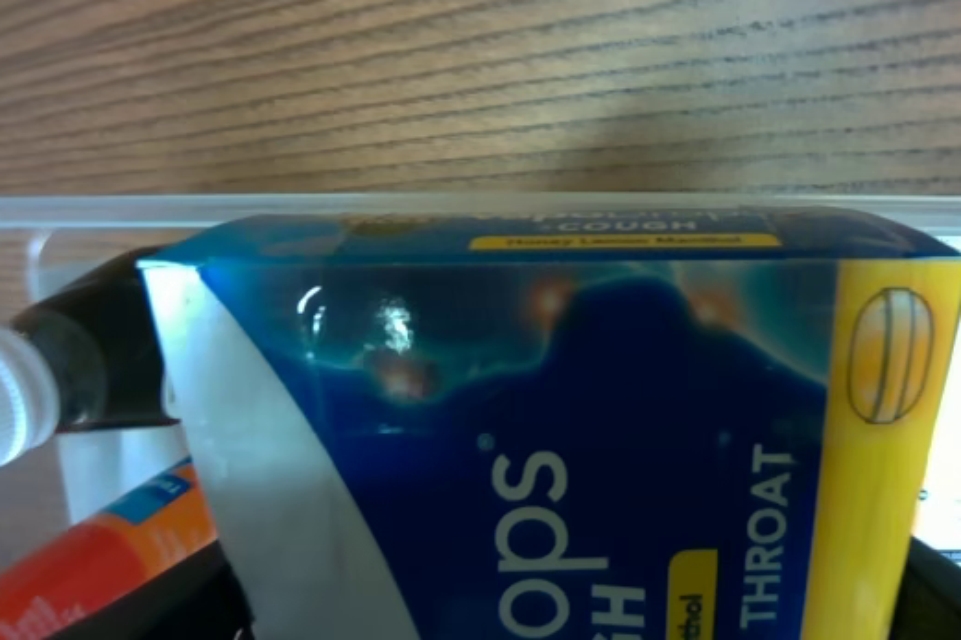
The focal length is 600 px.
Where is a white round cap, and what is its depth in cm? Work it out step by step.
Location: (19, 384)
Edges: (20, 336), (20, 454)
Span in the image = 454 - 336 = 118 px
True span ≈ 2.5 cm
Depth = focal length * true span / span in the image = 600 * 2.5 / 118 = 12.7 cm
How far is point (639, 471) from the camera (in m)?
0.06
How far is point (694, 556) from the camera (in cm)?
6.4
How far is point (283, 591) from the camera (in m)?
0.07
